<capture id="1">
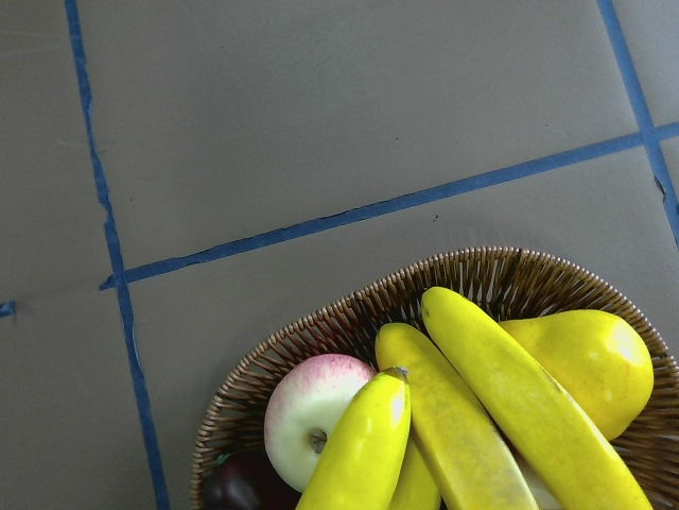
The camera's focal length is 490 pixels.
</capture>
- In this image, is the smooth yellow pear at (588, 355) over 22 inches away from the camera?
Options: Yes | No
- No
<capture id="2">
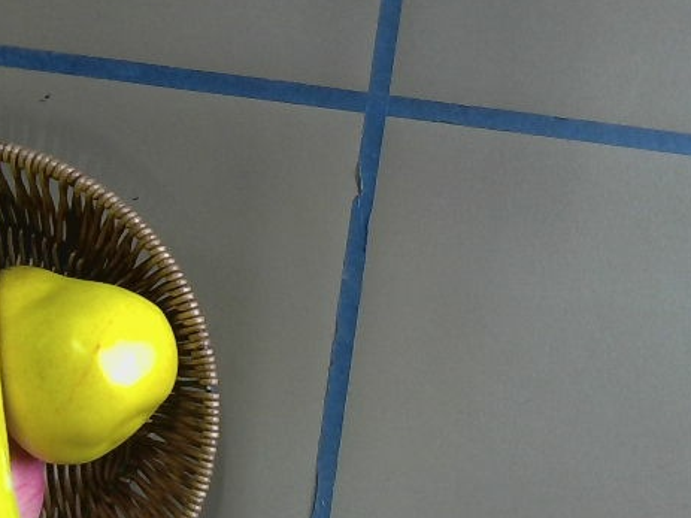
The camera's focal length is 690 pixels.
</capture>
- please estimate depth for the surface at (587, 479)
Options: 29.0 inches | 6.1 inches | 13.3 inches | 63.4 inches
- 13.3 inches
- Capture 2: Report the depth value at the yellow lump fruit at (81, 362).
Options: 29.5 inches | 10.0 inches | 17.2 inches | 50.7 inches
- 10.0 inches
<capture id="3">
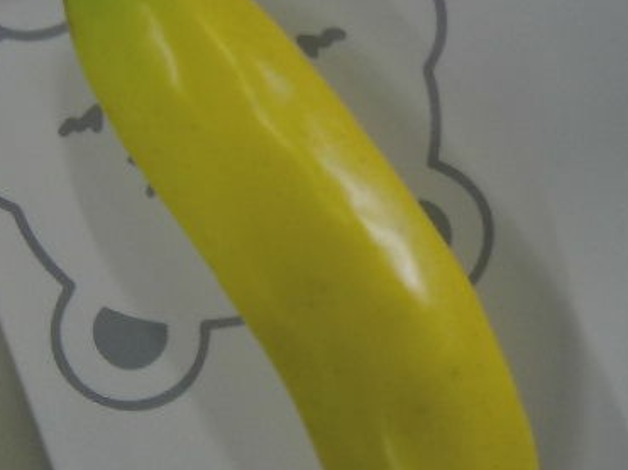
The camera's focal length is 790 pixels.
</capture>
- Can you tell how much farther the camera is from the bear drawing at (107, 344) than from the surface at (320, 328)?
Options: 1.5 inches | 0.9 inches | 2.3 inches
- 1.5 inches
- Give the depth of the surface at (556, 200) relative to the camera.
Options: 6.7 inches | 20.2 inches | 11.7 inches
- 6.7 inches
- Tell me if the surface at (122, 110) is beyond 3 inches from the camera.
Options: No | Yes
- Yes
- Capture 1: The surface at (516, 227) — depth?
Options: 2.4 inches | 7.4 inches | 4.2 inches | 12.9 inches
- 12.9 inches
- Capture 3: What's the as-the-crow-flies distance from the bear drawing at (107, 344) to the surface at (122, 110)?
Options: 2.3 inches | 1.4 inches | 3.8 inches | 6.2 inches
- 2.3 inches
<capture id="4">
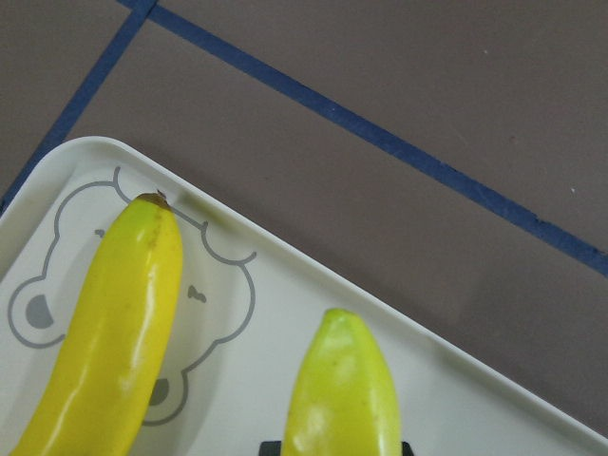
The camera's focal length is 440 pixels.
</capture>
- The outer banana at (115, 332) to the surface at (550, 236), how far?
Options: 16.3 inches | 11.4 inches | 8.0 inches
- 8.0 inches
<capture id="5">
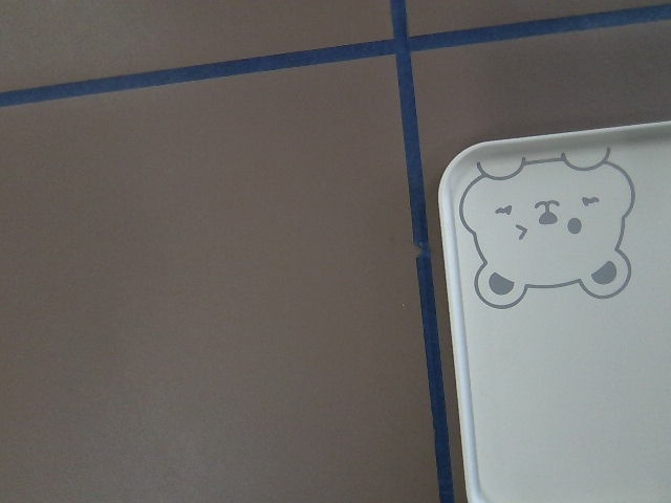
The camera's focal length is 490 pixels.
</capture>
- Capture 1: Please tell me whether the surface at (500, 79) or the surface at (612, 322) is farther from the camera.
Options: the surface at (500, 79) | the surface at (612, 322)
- the surface at (500, 79)
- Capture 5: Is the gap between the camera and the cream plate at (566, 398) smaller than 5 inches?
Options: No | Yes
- No
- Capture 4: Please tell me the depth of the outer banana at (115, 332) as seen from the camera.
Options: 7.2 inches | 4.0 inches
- 7.2 inches
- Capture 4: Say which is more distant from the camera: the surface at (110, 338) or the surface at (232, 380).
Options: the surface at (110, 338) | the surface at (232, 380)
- the surface at (232, 380)
